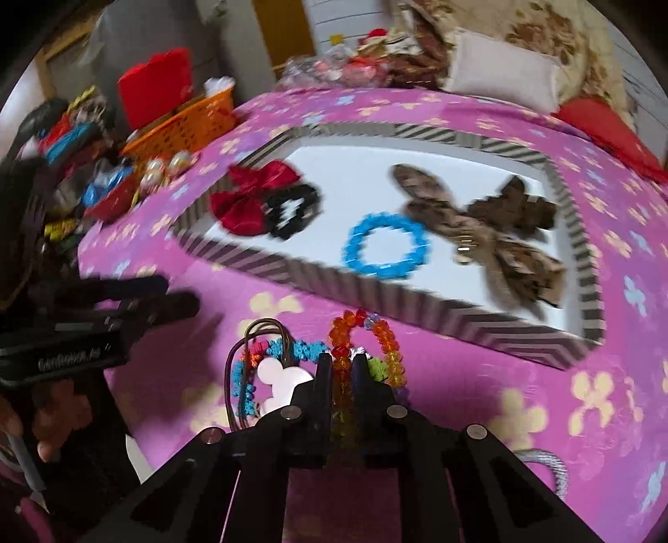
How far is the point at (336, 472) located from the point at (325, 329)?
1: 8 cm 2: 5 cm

1

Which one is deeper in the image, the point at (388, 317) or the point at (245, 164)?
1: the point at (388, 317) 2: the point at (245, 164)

2

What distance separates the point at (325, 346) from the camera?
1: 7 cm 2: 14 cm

2

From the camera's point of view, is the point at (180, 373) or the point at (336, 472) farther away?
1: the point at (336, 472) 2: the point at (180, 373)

2

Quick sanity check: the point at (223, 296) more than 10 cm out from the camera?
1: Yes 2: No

1

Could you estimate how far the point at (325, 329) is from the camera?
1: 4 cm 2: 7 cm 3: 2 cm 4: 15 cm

4

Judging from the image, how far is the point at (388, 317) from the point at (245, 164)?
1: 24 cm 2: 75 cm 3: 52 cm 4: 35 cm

1

